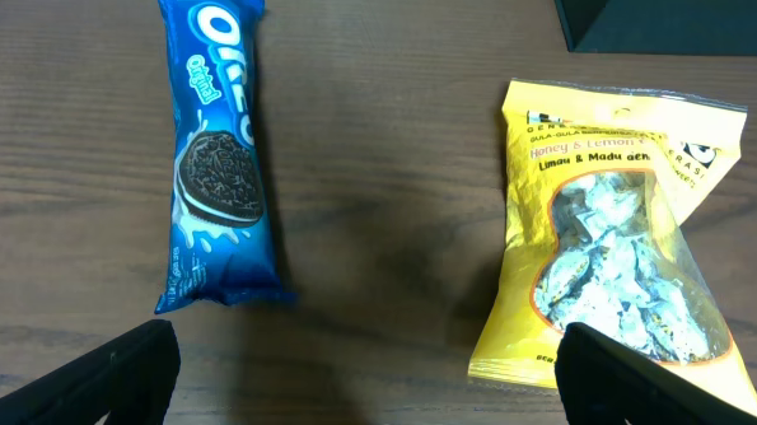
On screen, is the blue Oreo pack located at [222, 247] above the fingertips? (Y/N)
Y

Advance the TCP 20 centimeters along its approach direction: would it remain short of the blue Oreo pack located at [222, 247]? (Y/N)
N

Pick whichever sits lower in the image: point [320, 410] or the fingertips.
point [320, 410]

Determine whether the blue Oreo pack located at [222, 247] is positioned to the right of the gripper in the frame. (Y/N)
N

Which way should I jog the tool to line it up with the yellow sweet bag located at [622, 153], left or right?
right

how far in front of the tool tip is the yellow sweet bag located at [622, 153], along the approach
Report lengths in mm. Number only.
99

